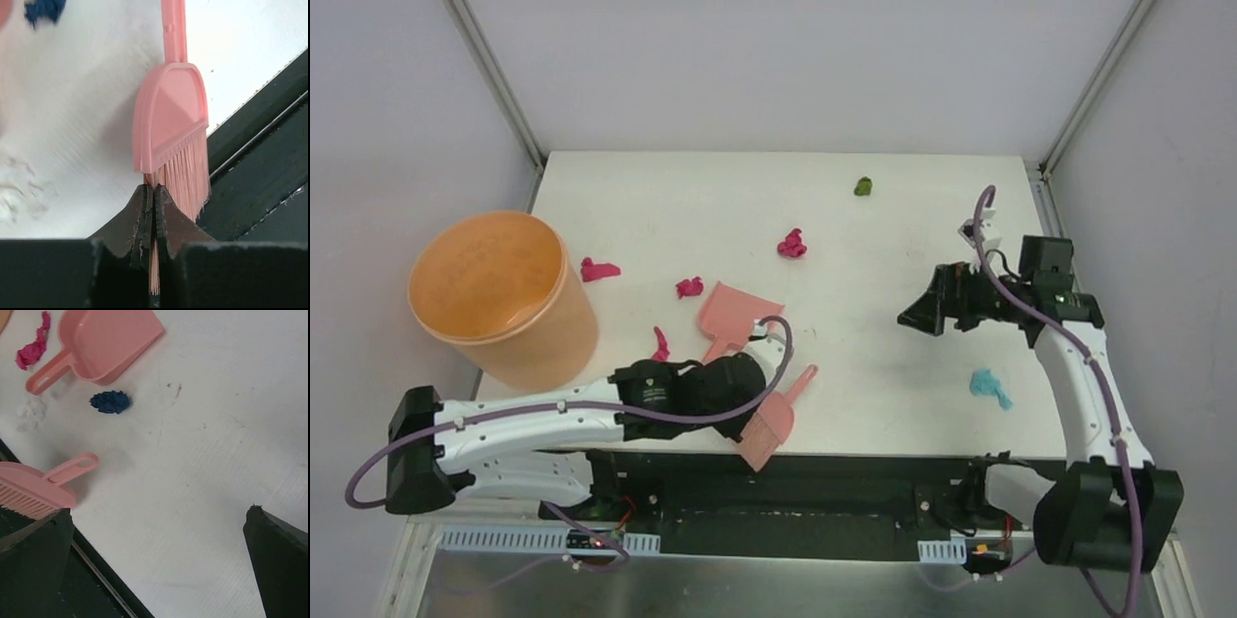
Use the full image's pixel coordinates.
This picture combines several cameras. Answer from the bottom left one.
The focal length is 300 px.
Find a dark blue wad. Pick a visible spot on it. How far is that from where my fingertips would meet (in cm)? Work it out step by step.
Where the fingertips would meet: pixel (158, 514), depth ≈ 14.9 cm
Dark blue wad: pixel (109, 401), depth ≈ 38.3 cm
Forward = object depth - fingertip depth = 38.3 - 14.9 = 23.4 cm
Right of the fingertips ≈ -6.5 cm
Down from the fingertips ≈ -11.6 cm
Total distance = √(forward² + right² + down²) = √(23.4² + (-6.5)² + (-11.6)²) = 26.9 cm
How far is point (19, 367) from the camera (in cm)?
49.1
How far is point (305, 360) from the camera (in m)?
0.276
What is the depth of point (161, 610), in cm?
34.3
